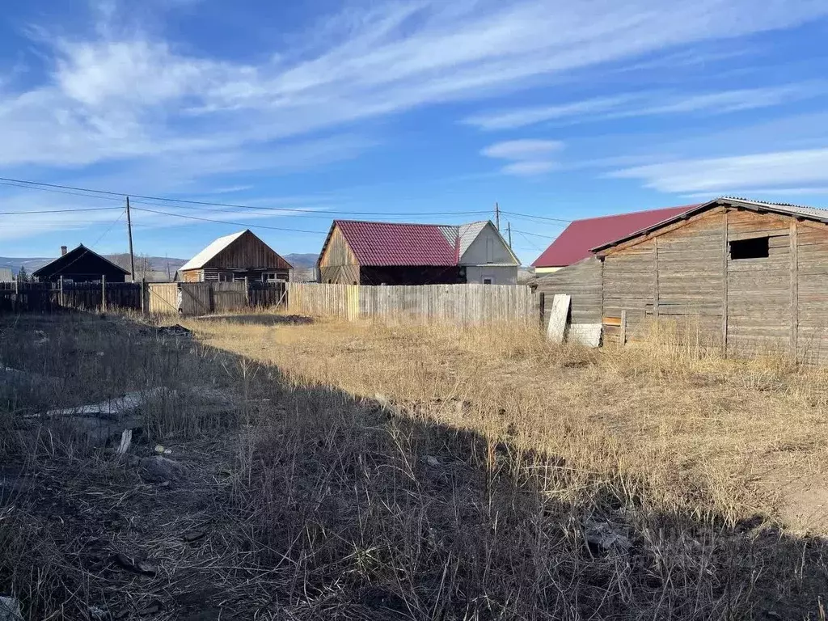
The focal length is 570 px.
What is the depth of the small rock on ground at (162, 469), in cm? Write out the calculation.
Opposite edges: (140, 471), (185, 470)
True size ≈ 36.3 cm
Size in pixels = √((185 − 140)² + (471 − 470)²) = 45 px
Distance = focal length × true size ÷ size in pixels = 570 × 36.3 ÷ 45 = 459.8 cm
